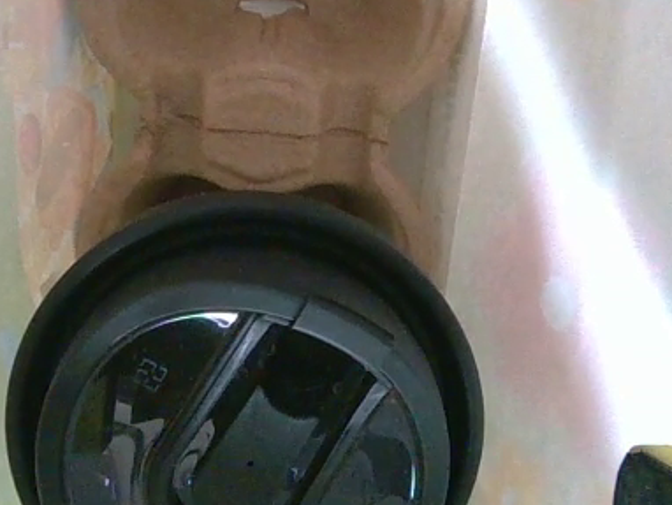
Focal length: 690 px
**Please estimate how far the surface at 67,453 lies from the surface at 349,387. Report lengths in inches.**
Estimated: 1.9 inches.

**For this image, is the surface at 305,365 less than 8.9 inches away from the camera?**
Yes.

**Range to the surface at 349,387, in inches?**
Its depth is about 4.4 inches.

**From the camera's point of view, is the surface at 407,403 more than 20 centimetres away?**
No.

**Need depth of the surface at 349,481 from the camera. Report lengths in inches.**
Somewhere near 4.6 inches.

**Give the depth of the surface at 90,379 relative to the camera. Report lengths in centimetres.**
The surface at 90,379 sits about 10.9 centimetres away.

